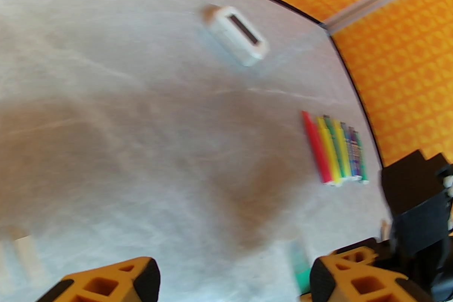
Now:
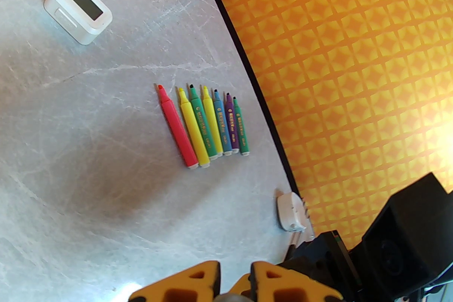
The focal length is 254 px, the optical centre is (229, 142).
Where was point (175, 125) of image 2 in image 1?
[316, 146]
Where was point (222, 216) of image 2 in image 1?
[344, 232]
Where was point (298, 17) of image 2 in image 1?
[402, 59]
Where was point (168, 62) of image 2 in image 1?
[307, 93]
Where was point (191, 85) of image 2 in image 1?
[325, 115]
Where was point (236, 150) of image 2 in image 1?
[360, 177]
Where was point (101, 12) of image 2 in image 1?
[257, 41]
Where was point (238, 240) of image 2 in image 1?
hidden
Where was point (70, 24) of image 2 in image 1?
[235, 46]
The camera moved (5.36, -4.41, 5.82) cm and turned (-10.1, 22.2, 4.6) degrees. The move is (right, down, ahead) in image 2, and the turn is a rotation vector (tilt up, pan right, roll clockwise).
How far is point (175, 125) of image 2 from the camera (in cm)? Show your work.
Same point in image 1: (316, 146)
Lens distortion: too large to triangulate
Estimated depth ≈ 32.9 cm
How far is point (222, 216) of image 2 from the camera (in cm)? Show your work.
Same point in image 1: (344, 232)
Lens distortion: too large to triangulate
Estimated depth ≈ 38.2 cm
